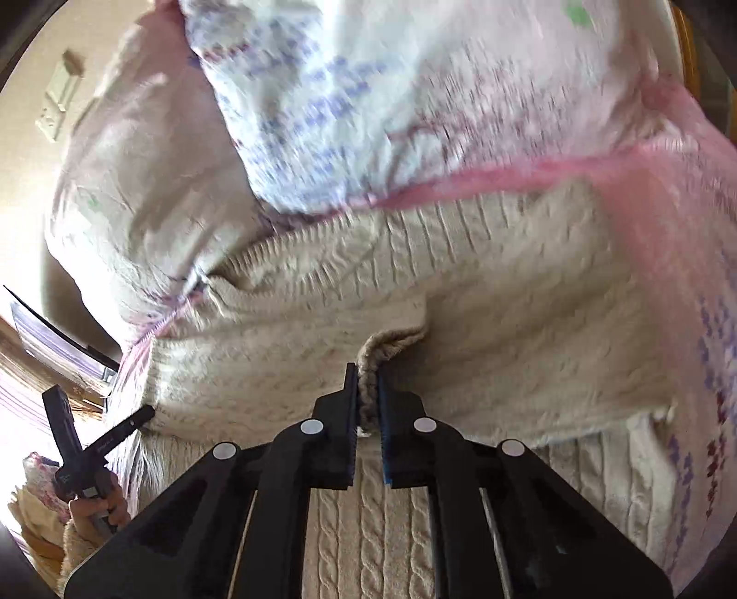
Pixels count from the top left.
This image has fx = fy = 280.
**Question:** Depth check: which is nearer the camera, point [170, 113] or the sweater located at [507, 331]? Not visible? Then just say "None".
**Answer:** I'd say the sweater located at [507, 331].

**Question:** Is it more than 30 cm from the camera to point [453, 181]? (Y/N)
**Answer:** N

